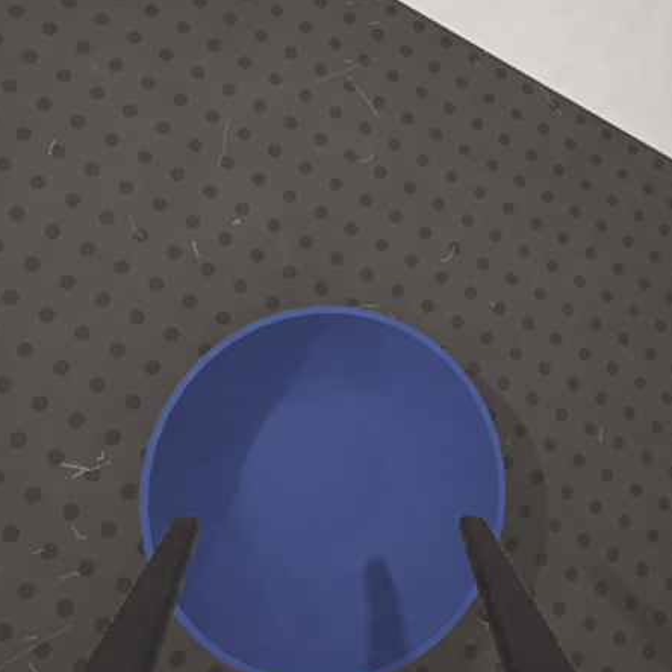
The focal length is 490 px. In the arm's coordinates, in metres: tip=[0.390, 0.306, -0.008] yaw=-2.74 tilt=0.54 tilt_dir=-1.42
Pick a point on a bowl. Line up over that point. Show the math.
Bowl: at (323, 495)
Spot straight below the gripper: (302, 473)
Error right in the picture ~ 0.010 m
Error up in the picture ~ -0.010 m
Picture right, in the arm's axes = (cos(yaw), sin(yaw)) = (cos(-2.74), sin(-2.74)) = (-0.920, -0.391)
Picture up, in the arm's axes = (-sin(yaw), cos(yaw)) = (0.391, -0.920)
Move = error right * picture right + error up * picture up = 0.010 * (-0.920, -0.391) + (-0.010) * (0.391, -0.920) = (-0.013, 0.005) m
New position = tip + move = (0.390, 0.306) + (-0.013, 0.005) = (0.377, 0.311) m
Distance to move = sqrt((-0.013)**2 + 0.005**2) = 0.014 m
Lined up to begin with (within 0.02 m)? 0.014 < 0.02, so yes
